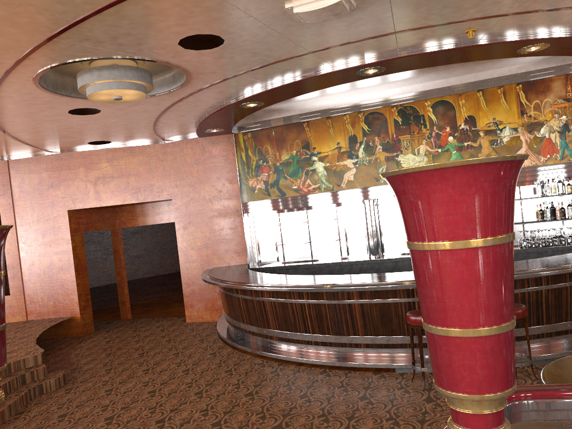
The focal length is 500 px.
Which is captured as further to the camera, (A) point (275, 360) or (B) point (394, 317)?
(A) point (275, 360)

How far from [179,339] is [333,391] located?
12.9ft

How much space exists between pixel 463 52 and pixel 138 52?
3.60 metres

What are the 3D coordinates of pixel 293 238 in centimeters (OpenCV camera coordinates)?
(14, 32, 942)

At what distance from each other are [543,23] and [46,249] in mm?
8975

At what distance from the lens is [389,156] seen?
27.9 ft

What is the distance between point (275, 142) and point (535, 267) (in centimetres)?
521

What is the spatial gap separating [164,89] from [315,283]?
10.0 ft

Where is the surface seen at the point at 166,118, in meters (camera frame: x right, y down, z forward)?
(-1.86, -1.61, 7.70)

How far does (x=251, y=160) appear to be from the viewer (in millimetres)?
9415

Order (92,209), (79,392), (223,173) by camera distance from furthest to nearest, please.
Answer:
(92,209) → (223,173) → (79,392)

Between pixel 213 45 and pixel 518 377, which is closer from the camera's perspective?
pixel 518 377

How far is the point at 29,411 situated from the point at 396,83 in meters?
6.85

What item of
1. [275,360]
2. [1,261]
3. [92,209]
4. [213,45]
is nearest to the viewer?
[1,261]

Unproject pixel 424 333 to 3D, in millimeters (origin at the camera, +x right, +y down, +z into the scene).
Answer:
(1572, 1278, 5631)

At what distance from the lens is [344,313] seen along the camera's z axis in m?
5.95

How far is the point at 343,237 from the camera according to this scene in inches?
358

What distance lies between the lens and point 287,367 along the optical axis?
246 inches

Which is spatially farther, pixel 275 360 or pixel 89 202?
pixel 89 202

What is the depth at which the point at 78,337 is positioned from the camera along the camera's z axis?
31.3ft

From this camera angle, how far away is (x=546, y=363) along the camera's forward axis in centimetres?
536

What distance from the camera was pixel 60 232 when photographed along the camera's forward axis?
956 cm

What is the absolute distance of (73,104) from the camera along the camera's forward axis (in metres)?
6.31
